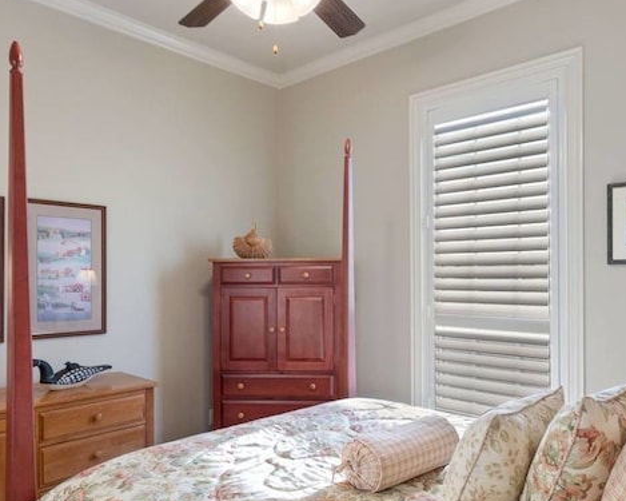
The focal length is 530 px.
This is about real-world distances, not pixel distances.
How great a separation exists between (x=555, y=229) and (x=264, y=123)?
7.58ft

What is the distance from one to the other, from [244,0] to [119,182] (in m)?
1.58

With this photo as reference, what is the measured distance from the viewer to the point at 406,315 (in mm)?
3302

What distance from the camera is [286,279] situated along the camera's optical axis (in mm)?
3261

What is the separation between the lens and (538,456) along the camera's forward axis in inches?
44.0

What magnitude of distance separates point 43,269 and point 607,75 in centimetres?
303

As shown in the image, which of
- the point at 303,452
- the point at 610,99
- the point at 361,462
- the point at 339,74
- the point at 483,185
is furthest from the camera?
the point at 339,74

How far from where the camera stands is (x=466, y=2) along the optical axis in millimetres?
3008

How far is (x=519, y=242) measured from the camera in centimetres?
284

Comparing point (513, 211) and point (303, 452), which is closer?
point (303, 452)

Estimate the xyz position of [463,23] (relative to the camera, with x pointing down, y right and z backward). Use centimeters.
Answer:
(-131, 87, -310)

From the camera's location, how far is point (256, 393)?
3222 mm

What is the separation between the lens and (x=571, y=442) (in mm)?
1061

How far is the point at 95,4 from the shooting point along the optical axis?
306 cm

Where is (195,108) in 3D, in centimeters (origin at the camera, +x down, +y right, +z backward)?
(-96, -80, -364)

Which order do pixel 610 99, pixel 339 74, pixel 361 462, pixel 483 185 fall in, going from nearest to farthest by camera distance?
pixel 361 462 → pixel 610 99 → pixel 483 185 → pixel 339 74

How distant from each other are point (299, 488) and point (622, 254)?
1.91m

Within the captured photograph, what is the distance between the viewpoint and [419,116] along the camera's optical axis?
329 cm

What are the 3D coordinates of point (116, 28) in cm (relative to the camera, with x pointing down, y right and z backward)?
(-133, -118, -322)

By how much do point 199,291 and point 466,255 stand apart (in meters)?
1.77

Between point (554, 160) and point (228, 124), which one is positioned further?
point (228, 124)

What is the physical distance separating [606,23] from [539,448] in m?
2.29

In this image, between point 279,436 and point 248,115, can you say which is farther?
point 248,115
